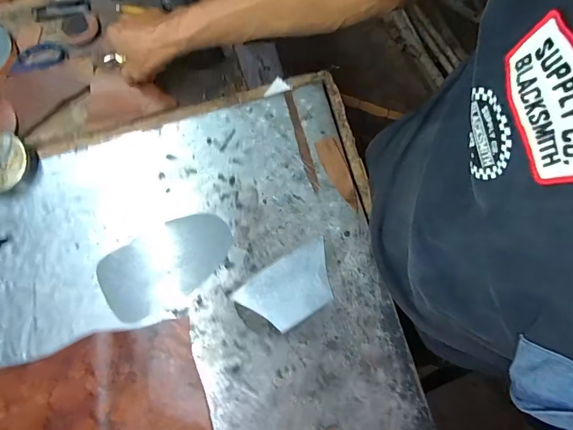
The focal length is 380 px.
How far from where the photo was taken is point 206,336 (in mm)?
448

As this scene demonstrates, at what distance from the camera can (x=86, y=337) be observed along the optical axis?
443 mm

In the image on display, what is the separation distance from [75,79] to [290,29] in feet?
1.08

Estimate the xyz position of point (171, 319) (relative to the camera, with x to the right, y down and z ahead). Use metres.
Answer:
(-0.137, 0.124, 0.453)

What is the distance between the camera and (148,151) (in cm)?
49.9

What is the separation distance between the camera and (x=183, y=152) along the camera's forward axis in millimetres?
497

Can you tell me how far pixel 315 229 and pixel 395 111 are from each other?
3.891 ft

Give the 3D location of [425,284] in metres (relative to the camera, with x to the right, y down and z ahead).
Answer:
(0.124, 0.062, 0.346)

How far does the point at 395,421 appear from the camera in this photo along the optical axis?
1.411ft

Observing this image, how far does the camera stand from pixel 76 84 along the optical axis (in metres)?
0.53

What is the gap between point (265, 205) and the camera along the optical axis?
483 millimetres

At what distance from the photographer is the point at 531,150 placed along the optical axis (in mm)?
213

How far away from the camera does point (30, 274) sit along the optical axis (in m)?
0.46

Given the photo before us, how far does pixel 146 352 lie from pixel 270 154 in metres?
0.28

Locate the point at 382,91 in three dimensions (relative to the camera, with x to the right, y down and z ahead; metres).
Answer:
(0.372, -0.479, 1.499)

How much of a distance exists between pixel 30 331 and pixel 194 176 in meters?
0.26

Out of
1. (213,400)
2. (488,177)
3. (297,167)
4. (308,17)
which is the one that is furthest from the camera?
(297,167)

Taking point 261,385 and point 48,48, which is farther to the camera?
point 48,48

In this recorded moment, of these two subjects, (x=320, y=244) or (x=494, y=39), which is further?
(x=320, y=244)

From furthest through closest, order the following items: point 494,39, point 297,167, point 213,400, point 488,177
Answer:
1. point 297,167
2. point 213,400
3. point 488,177
4. point 494,39

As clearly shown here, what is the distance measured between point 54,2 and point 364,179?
53.2 cm

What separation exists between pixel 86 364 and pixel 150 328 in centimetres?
7.8
